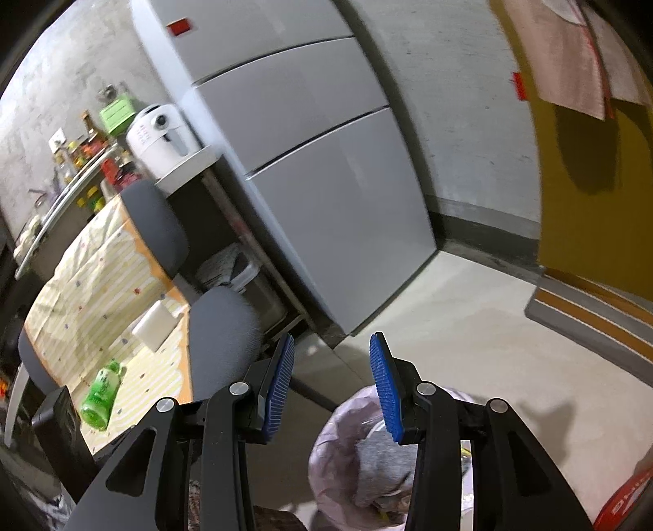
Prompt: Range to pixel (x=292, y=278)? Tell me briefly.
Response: Somewhere near 914 mm.

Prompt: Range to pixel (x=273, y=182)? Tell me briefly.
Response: Somewhere near 545 mm.

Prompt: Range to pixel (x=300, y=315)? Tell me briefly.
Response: Somewhere near 894 mm.

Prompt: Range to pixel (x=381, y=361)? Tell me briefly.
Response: Somewhere near 97 mm.

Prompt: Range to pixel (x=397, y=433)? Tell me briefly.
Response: Somewhere near 64 mm.

